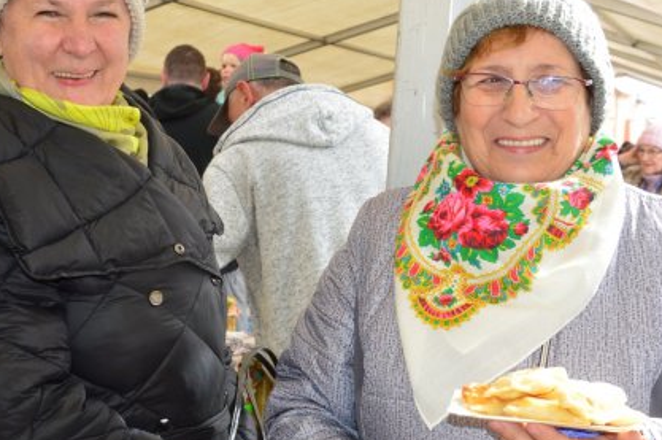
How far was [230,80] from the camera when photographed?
12.6ft

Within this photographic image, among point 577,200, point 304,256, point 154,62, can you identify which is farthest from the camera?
point 154,62

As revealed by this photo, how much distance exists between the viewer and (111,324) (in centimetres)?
169

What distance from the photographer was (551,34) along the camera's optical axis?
1.62 meters

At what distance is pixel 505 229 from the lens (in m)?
1.62

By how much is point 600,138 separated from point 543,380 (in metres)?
0.55

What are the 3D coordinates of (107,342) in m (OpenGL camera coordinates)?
(-0.39, -0.21, -1.69)

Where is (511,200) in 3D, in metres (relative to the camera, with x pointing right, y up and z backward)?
(0.30, 0.03, -1.64)

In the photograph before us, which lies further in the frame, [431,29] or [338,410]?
[431,29]

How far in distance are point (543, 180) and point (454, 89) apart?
24 cm

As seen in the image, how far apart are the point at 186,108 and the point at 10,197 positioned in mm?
3785

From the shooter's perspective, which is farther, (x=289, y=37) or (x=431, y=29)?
(x=289, y=37)

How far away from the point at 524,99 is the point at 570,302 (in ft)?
1.18

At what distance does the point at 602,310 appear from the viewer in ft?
4.88

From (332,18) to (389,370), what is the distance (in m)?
7.21

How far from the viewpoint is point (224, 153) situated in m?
3.32

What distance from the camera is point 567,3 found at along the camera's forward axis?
161 cm

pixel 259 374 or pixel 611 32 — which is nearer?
pixel 259 374

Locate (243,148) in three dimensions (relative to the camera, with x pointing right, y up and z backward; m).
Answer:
(-0.30, 0.24, -3.29)

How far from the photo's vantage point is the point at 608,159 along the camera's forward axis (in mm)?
1645

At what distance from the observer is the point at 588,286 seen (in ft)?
4.89

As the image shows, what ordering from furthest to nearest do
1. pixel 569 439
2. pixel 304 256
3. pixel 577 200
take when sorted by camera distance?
pixel 304 256 > pixel 577 200 > pixel 569 439

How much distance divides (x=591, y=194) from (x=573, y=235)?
0.08 metres
